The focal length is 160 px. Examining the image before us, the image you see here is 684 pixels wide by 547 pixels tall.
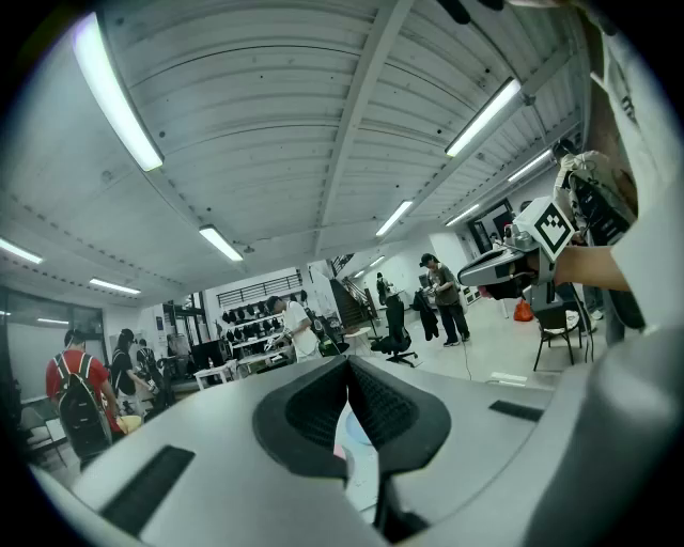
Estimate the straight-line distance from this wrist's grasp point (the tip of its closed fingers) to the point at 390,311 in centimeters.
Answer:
234.7

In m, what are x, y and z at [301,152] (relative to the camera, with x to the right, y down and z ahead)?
(-0.474, -1.365, 1.503)

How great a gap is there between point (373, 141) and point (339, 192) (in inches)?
38.44

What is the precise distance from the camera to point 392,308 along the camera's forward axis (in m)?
2.303

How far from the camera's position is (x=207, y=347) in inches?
88.83

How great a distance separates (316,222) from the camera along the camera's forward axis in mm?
3107

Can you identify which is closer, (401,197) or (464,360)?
(464,360)

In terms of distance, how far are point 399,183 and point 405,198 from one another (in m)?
0.648

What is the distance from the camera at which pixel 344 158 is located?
5.273 feet

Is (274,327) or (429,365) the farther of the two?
(274,327)

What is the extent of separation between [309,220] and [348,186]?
3.359ft

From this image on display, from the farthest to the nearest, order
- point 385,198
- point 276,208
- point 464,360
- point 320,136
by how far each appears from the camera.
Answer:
point 385,198, point 276,208, point 464,360, point 320,136

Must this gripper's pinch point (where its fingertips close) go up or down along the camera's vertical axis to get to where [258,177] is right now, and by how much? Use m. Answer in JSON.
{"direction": "up", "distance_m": 1.219}

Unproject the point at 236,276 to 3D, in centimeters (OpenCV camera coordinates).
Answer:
(-289.1, 2.0, 386.0)

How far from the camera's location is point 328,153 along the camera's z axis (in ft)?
5.331

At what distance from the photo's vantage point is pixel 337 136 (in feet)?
4.581

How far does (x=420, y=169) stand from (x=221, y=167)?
9.220 ft

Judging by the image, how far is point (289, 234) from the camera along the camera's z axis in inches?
110.97

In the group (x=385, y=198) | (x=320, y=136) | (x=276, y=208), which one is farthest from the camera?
(x=385, y=198)

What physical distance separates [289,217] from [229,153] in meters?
1.489

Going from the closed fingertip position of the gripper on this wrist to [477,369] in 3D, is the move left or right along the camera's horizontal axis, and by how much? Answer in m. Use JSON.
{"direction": "right", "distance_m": 1.561}

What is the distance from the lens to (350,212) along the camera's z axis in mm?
3092

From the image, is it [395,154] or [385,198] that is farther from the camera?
[385,198]

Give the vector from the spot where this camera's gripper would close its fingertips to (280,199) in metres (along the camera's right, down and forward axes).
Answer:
(-0.941, -1.162, 2.020)

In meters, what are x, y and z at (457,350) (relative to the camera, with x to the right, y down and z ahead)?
(1.744, 1.169, 2.065)

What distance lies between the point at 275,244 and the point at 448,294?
11.368 feet

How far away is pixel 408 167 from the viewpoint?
85.52 inches
